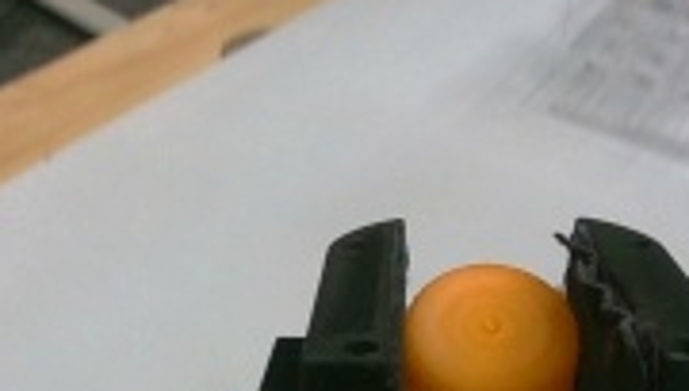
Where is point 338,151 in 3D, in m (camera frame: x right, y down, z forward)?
(-0.002, -0.020, 0.388)

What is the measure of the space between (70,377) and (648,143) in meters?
0.269

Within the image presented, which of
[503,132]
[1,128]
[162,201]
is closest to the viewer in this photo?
[162,201]

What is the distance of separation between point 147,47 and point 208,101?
0.100 meters

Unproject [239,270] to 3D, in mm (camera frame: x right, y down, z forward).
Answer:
(-41, 30, 330)

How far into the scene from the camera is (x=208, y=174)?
14.85 inches

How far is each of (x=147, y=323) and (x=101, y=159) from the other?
105mm

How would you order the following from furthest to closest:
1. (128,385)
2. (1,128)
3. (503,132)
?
1. (1,128)
2. (503,132)
3. (128,385)

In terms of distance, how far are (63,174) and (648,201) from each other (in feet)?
0.845

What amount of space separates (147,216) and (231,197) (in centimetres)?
3.6

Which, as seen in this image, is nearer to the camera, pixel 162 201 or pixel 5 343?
pixel 5 343

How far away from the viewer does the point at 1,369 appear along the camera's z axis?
297mm

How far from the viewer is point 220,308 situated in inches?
12.42

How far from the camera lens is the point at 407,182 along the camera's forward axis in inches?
14.52

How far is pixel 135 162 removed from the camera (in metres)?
0.385

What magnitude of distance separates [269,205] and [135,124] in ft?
0.295

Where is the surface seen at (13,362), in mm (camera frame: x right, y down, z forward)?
(-116, 59, 299)

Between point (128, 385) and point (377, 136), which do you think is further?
point (377, 136)

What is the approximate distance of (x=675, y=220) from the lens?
1.129 feet

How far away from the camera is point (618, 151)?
382 mm

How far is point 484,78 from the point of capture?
432 mm

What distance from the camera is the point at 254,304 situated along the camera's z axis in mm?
316
